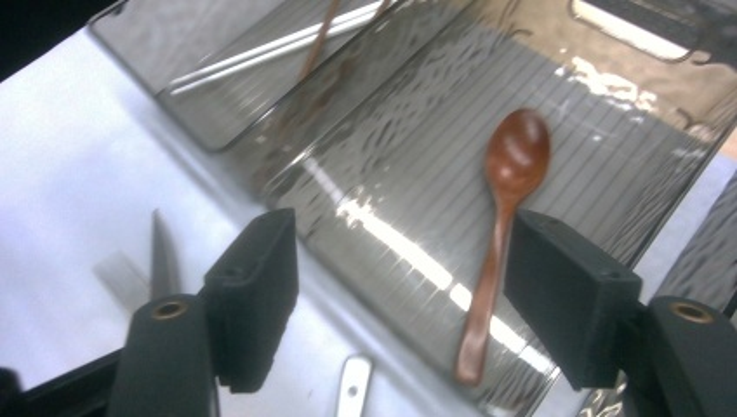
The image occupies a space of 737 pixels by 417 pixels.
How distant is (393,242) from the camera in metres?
0.254

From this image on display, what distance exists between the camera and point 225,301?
0.066 m

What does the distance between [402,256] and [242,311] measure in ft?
0.618

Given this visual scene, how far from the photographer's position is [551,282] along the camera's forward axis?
0.081 metres

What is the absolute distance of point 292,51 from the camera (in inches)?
12.68

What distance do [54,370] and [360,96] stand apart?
27.2cm

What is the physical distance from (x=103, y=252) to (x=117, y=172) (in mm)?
66

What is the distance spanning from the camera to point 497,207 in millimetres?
245

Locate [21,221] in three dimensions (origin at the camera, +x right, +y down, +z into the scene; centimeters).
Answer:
(-26.5, 1.0, 28.7)

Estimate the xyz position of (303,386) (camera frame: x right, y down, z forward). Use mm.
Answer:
(-39, 106, 225)

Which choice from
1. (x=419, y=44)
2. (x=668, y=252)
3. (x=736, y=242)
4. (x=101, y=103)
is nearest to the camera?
(x=736, y=242)

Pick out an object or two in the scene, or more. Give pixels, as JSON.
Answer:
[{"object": "brown wooden spoon", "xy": [503, 228]}]

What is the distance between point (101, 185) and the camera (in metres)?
0.294

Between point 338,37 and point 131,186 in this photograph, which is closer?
point 131,186

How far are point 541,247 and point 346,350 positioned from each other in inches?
6.86

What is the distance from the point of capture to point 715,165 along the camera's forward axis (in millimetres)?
254

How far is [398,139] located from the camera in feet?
0.923

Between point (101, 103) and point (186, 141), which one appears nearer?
point (186, 141)
